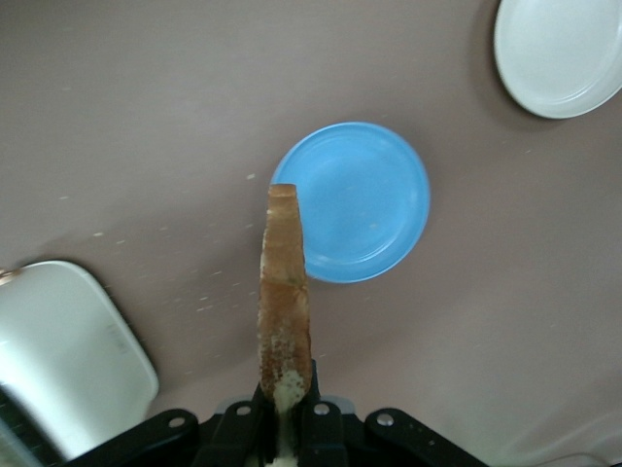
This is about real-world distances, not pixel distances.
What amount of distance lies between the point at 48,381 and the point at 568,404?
0.749m

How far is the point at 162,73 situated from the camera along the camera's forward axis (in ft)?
1.350

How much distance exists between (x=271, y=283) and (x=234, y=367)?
43.7 cm

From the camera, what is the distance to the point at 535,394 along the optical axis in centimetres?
61.9

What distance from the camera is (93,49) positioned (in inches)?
15.57

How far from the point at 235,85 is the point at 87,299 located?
11.68 inches

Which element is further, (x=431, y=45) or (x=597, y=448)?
(x=597, y=448)

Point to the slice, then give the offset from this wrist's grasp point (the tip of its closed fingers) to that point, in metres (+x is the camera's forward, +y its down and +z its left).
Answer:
[285, 292], offset (-0.030, -0.043, 0.000)

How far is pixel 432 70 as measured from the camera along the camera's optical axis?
1.482 feet

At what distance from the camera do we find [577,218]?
0.536 m

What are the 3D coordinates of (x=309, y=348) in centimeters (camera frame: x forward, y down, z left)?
(12.9, 3.8, 0.2)

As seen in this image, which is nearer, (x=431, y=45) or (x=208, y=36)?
(x=208, y=36)

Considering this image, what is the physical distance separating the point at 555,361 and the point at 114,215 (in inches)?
27.06

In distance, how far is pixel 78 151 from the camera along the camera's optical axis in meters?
0.422

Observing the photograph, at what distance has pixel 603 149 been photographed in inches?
20.12

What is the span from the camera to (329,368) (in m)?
0.551

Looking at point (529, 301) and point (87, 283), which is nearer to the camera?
point (87, 283)

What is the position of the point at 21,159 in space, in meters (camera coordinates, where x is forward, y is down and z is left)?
(0.415, -0.087, 0.325)
